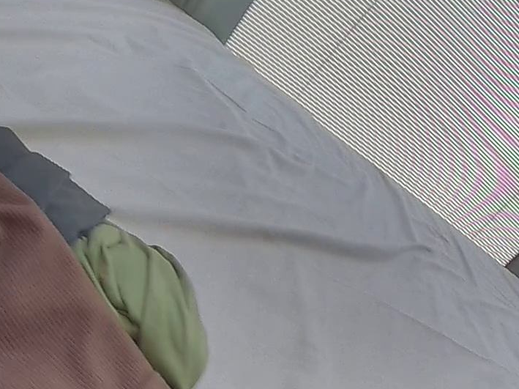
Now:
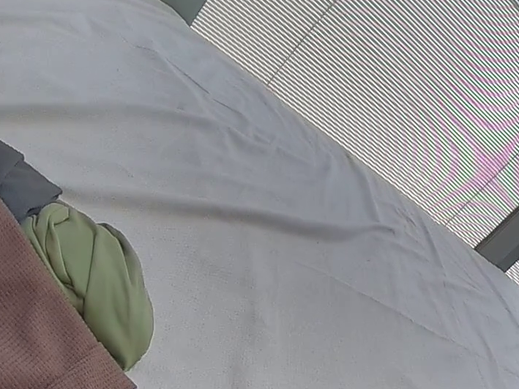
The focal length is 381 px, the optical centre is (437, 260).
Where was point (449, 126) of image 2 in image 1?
[480, 144]
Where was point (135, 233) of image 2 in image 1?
[186, 255]
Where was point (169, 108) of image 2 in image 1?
[210, 127]
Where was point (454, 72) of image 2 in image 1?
[486, 90]
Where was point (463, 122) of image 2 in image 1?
[494, 140]
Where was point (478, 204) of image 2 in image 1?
[503, 222]
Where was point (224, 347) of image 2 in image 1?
[276, 372]
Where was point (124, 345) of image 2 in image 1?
[181, 374]
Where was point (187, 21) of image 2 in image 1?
[221, 41]
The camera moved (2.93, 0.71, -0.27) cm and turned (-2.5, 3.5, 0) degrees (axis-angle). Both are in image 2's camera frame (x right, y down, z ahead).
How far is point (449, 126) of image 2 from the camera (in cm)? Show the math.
Same point in image 1: (480, 144)
Lens distortion: small
Corrected for the turn = (480, 144) rotated by (2.5, -3.5, 0) degrees = (457, 126)
Shift in x = 457 - 449 = 8 px, too small to triangulate
Estimated depth ≈ 125.3 cm
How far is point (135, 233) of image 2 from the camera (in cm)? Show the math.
Same point in image 1: (186, 255)
Lens distortion: too large to triangulate
Estimated depth ≈ 29.1 cm
